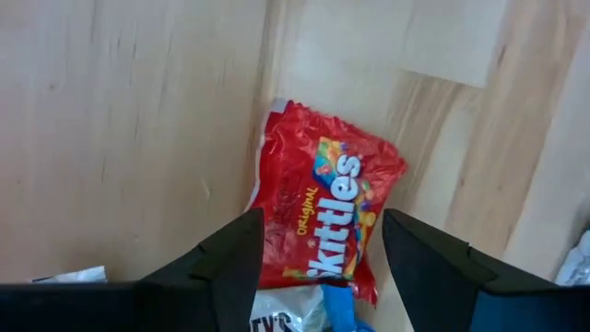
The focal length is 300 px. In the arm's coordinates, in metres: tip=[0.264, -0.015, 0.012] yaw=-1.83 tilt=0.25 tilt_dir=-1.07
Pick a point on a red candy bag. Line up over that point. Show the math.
Red candy bag: pixel (324, 219)
Going straight down, the gripper lands at: (321, 215)
Offset right in the image ≈ 0.001 m
Offset up in the image ≈ -0.002 m
Image right, in the arm's axes = (cos(yaw), sin(yaw)) = (cos(-1.83), sin(-1.83)) = (-0.256, -0.967)
Image up, in the arm's axes = (-sin(yaw), cos(yaw)) = (0.967, -0.256)
Move = offset right × image right + offset up × image up = 0.001 × (-0.256, -0.967) + (-0.002) × (0.967, -0.256) = (-0.002, 0.000) m
Target = tip + move = (0.264, -0.015) + (-0.002, 0.000) = (0.262, -0.015) m
Distance to move = √((-0.002)² + 0.000²) = 0.002 m
Already lined up (within 0.02 m)? 0.002 < 0.02, so yes
